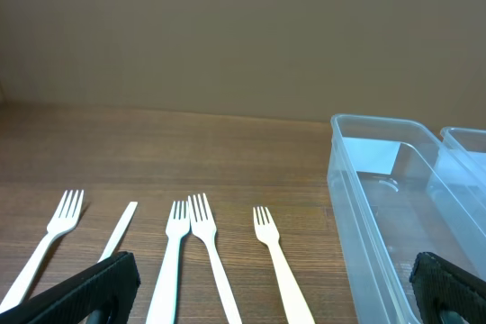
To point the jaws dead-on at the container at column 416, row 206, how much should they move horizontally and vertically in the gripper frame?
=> right by 19.3 cm, down by 16.1 cm
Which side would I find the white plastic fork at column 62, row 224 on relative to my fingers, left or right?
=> left
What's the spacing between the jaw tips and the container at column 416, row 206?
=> 36.8 cm
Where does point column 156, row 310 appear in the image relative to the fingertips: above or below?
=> below
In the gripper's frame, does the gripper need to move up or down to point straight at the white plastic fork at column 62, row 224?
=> down
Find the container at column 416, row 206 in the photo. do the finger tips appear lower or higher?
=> lower
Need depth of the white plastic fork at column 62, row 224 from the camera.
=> 32.3 cm
